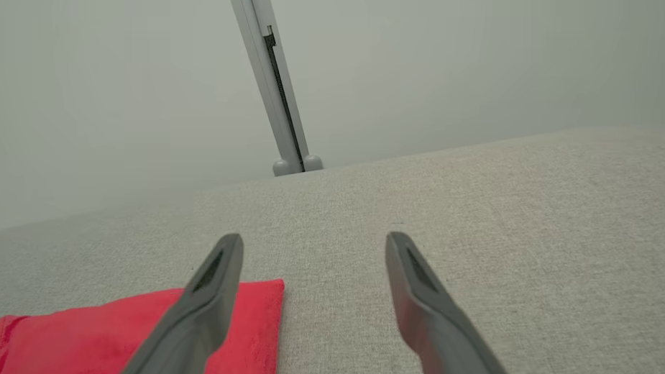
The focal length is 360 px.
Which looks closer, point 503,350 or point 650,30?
point 503,350

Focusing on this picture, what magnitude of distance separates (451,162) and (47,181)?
3.069 ft

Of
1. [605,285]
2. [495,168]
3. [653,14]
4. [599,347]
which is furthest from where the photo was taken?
[653,14]

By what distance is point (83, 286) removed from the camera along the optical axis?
0.313 metres

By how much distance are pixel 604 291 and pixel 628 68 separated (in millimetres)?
633

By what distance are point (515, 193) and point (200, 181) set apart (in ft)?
2.203

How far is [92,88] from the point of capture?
2.283 feet

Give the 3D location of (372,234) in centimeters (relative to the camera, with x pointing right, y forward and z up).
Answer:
(3.3, 29.9, -3.9)

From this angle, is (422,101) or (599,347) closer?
(599,347)

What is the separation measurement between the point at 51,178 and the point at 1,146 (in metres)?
0.130

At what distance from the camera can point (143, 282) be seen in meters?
0.300

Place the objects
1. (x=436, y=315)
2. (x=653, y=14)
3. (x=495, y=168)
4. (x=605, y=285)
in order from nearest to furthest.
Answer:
(x=436, y=315) < (x=605, y=285) < (x=495, y=168) < (x=653, y=14)

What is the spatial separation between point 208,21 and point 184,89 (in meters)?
0.144

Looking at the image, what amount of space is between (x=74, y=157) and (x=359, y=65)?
0.684 metres

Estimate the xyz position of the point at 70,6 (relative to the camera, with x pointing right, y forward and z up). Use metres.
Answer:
(-0.491, 0.613, 0.340)

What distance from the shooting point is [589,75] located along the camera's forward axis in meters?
0.665

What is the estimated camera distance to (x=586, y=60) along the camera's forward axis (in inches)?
25.64

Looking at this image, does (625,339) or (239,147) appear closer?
(625,339)

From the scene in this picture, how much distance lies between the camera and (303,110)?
0.721m

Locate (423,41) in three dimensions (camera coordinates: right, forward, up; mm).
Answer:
(162, 646, 262)

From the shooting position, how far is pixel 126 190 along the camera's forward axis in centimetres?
82.7

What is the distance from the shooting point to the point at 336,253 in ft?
0.935

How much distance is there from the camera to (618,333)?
197 mm
